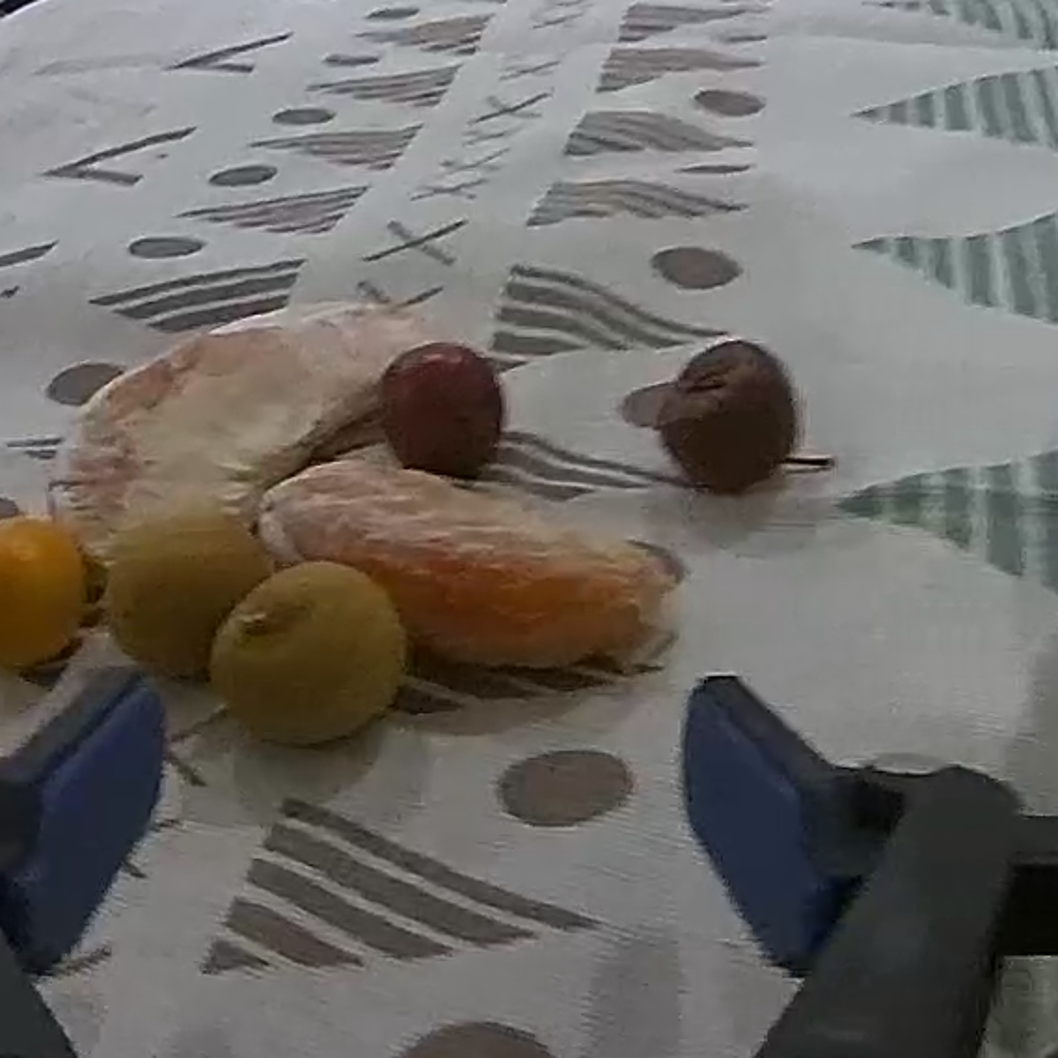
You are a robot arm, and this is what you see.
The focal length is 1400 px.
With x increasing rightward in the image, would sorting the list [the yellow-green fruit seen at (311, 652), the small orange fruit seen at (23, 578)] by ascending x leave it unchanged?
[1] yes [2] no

[2] no

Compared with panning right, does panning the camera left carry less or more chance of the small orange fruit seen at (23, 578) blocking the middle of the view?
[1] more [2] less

[1] more

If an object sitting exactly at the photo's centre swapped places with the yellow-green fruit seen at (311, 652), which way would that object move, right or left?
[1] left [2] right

[1] left

